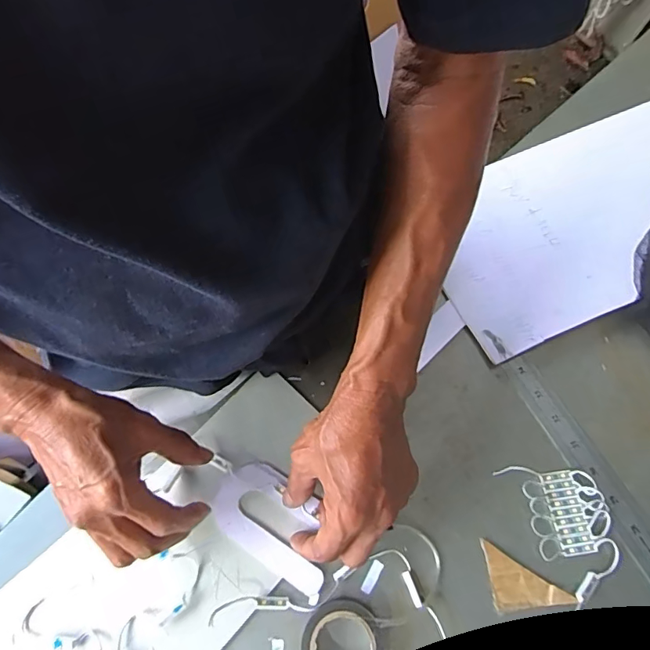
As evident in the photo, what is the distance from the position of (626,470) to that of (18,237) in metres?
0.469

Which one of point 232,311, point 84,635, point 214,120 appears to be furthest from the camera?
point 84,635

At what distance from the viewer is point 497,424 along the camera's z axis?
0.421 meters

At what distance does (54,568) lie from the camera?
1.262 feet

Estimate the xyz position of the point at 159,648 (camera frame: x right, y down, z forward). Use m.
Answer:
(-0.126, 0.246, 0.360)

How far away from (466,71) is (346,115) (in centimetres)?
7.8

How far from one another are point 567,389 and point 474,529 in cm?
15.3

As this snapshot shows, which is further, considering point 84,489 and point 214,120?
point 84,489

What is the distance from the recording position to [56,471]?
309 millimetres

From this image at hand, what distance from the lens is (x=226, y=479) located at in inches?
15.53

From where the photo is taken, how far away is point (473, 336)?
45.0 cm

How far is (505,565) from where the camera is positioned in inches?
14.81

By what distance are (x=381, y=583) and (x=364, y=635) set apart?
38mm

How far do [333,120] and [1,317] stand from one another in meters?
0.216

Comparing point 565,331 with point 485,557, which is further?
point 565,331

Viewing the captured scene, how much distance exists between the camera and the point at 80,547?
1.278 ft

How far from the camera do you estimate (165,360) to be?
0.332 m

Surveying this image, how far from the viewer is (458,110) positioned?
0.958 feet

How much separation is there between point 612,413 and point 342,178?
330mm

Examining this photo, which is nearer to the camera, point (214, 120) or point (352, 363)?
point (214, 120)

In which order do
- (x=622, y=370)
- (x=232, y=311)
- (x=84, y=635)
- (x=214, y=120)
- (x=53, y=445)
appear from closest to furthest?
(x=214, y=120) < (x=232, y=311) < (x=53, y=445) < (x=84, y=635) < (x=622, y=370)

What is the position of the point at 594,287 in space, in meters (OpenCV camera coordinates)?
(0.262, -0.037, 0.459)

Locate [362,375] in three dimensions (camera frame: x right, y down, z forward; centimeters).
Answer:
(2.6, 3.5, 32.6)
